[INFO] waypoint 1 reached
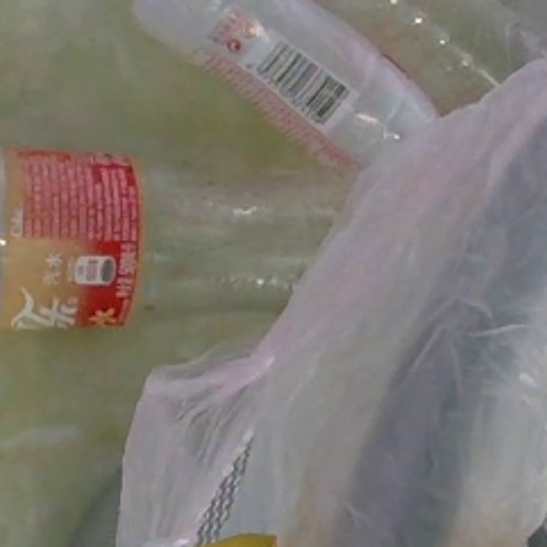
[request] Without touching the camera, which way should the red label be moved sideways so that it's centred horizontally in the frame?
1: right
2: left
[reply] 1: right
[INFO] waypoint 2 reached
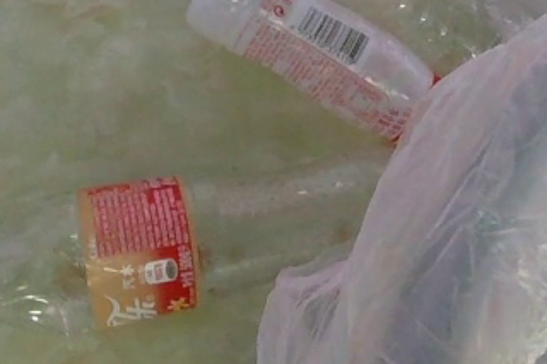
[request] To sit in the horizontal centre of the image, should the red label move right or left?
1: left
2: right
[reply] 2: right
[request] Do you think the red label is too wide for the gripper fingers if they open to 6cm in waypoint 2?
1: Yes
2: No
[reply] 2: No
